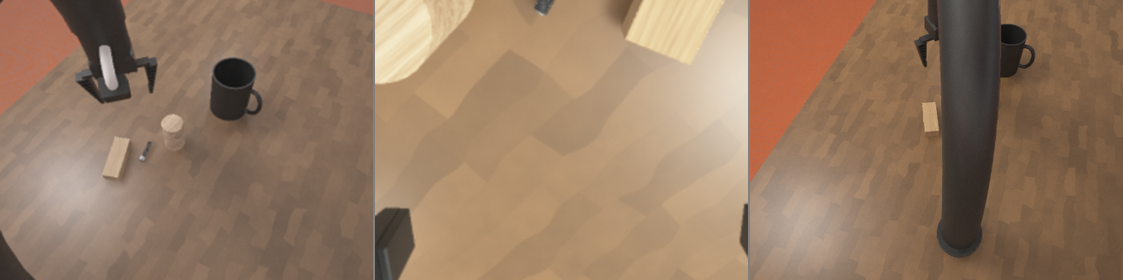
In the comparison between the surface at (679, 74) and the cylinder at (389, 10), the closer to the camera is the cylinder at (389, 10).
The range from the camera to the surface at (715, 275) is 31.6 cm.
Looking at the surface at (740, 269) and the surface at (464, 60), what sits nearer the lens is the surface at (464, 60).
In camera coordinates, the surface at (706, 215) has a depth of 29.4 cm.
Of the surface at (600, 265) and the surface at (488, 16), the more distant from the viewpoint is the surface at (600, 265).
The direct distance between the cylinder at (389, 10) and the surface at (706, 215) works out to 21.9 cm.
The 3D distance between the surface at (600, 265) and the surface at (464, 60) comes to 16.0 cm.
